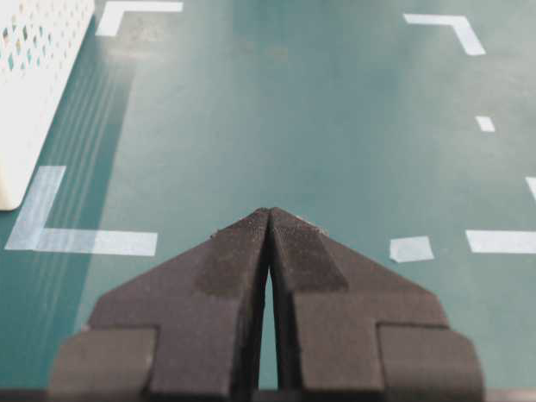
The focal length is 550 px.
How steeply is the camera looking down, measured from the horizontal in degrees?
46°
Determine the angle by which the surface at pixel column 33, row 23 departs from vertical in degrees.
7°
